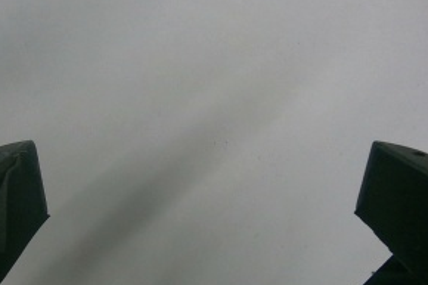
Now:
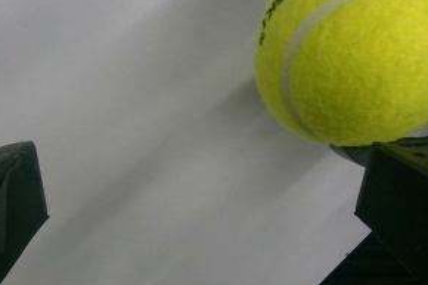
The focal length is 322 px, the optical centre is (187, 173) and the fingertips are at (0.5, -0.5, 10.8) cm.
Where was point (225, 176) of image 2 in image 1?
[239, 188]
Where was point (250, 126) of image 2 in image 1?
[264, 132]
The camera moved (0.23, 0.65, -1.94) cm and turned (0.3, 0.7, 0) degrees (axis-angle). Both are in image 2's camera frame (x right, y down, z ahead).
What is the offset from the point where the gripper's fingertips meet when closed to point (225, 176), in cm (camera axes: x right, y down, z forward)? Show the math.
Same point in image 1: (239, 188)
Lens distortion: small
Without the rotation = (239, 188) rotated by (-0.3, -0.7, 0) degrees = (235, 190)
Shift in y = 190 - 176 = 14 px
Pixels from centre = 190 - 173 = 17 px
Depth = (focal length · move down - pixels from centre · move ahead) / shift = (322 · 0.65 - 17 · (-1.94)) / 14 = (209.3 - (-32.98)) / 14 = 242.28 / 14 = 17.3 cm
Right of the camera = (x - centre x) · depth / focal length = (225 - 187) · 17.3 / 322 = 2.0 cm
Down from the camera = (y - centre y) · depth / focal length = (176 - 173) · 17.3 / 322 = 0.2 cm
From the fingertips = (right, down, depth) - fingertips = (2.0, 0.2, 17.3) - (0.5, -0.5, 10.8) = (1.5, 0.7, 6.5) cm
Between the fingers? no
